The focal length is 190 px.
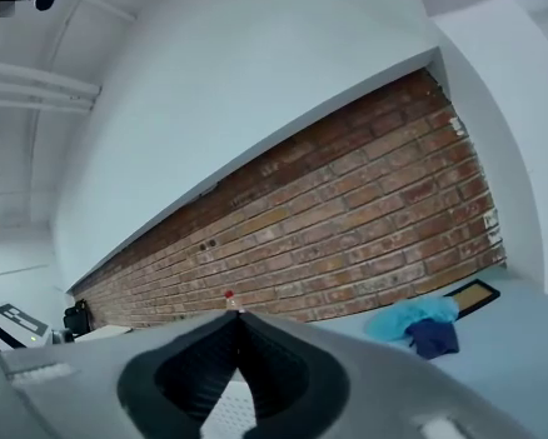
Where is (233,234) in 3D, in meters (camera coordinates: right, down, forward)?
(-0.173, 0.065, 0.801)

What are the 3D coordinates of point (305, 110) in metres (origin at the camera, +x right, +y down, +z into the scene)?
(0.101, -0.312, 0.512)

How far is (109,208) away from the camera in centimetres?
99.8

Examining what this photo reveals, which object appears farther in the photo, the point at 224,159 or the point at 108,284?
the point at 108,284

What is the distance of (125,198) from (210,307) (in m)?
0.80

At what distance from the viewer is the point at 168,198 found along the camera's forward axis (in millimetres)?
750

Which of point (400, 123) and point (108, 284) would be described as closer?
point (400, 123)

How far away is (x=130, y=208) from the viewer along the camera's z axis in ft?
2.90

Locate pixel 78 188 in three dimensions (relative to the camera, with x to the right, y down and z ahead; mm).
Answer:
(-1916, -321, 1263)

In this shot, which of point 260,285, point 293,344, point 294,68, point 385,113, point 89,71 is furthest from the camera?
point 89,71

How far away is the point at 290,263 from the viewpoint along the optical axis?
718 mm

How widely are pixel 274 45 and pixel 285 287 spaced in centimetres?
87.8

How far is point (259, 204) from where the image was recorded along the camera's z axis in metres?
0.74

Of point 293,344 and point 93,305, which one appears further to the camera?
point 93,305

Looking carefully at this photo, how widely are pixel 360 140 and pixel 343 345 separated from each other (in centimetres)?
65.7

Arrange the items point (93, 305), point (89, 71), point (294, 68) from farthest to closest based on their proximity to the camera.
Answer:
point (93, 305) → point (89, 71) → point (294, 68)

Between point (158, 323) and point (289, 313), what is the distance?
1.03 meters

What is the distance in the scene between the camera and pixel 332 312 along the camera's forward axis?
2.209 ft

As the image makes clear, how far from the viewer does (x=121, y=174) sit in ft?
2.95

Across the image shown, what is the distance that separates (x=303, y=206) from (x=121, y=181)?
1.05m

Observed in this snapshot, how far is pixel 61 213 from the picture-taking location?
1.66m

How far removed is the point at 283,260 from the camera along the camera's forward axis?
72.8 cm

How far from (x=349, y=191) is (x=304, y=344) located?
0.61m
